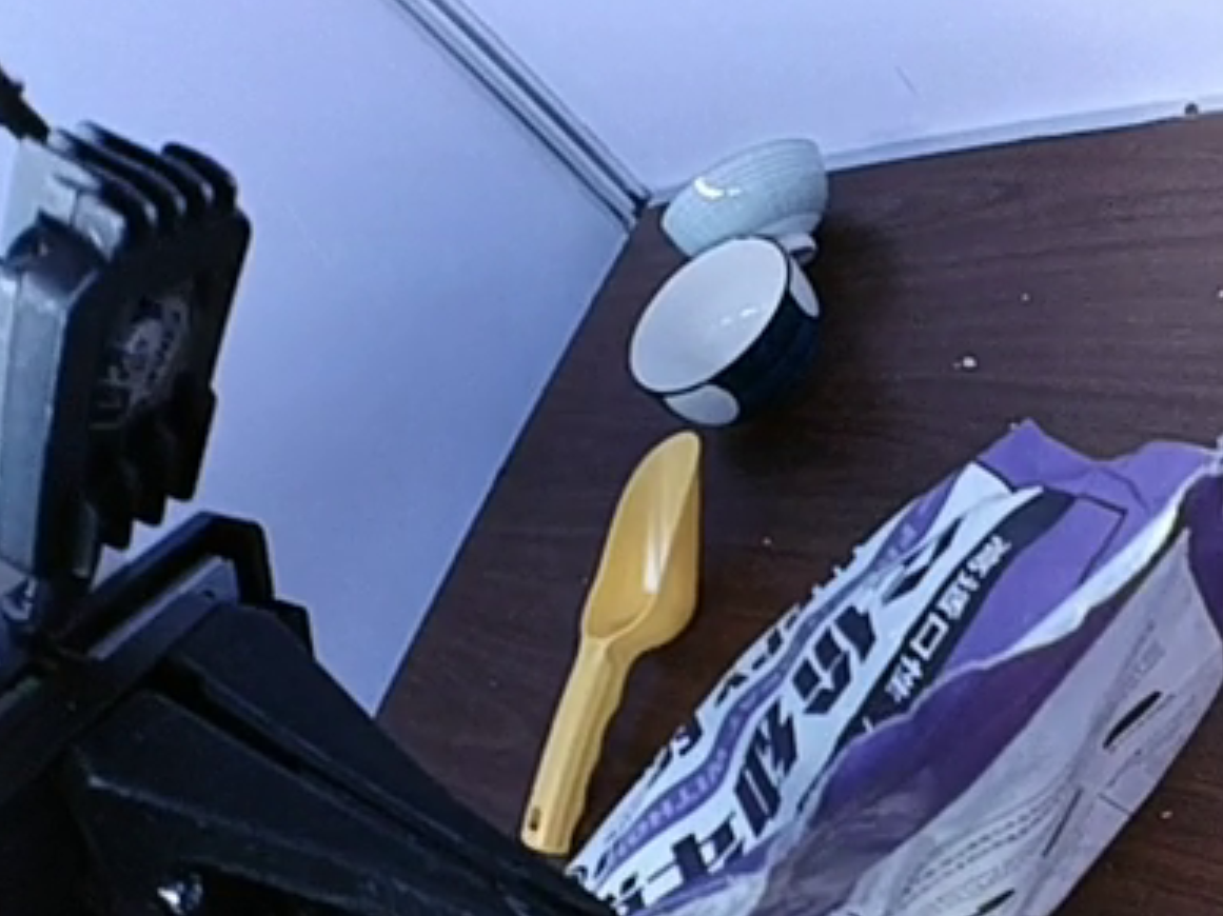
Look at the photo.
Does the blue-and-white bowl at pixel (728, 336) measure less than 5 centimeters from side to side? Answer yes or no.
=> No
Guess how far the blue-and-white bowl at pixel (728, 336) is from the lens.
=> 57.3 centimeters
